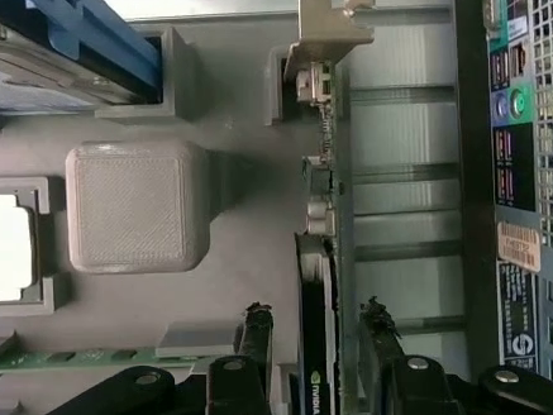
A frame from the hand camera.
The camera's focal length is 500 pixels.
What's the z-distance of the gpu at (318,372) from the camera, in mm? About 177 millimeters.
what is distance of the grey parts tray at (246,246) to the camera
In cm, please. About 25.0 centimeters.
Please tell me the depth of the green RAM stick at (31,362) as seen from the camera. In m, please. About 0.236 meters.
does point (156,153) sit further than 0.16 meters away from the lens Nope.
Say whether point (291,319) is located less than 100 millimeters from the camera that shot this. Nope.
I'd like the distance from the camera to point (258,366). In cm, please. About 11.2 centimeters.
